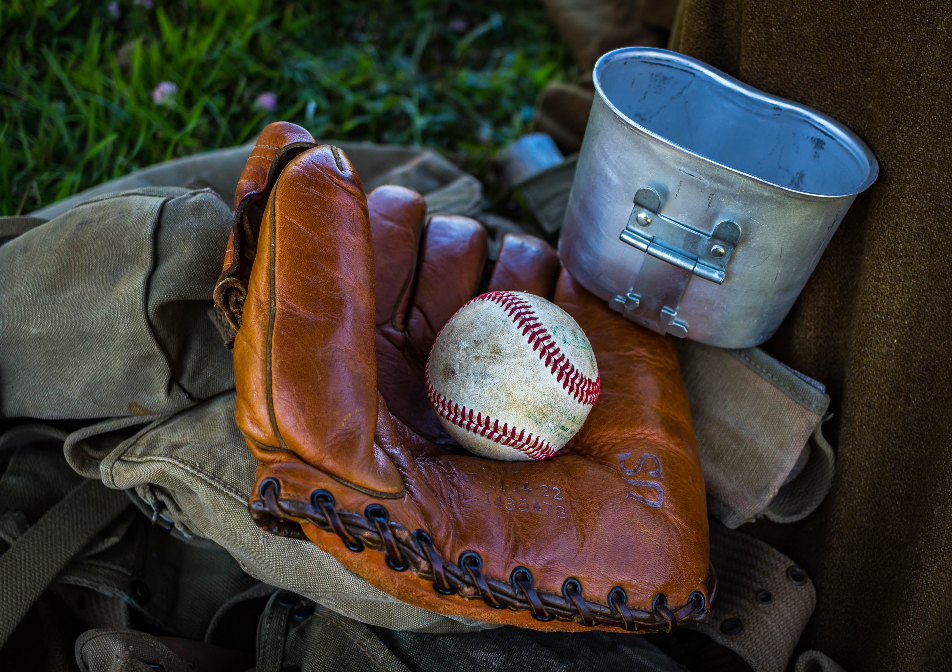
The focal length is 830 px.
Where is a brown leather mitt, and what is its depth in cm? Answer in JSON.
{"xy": [398, 450], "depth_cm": 32.5}
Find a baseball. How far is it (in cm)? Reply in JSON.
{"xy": [512, 377], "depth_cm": 34.5}
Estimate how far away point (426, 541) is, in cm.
30.9
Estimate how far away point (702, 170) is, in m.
0.36
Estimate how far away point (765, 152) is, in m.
0.43
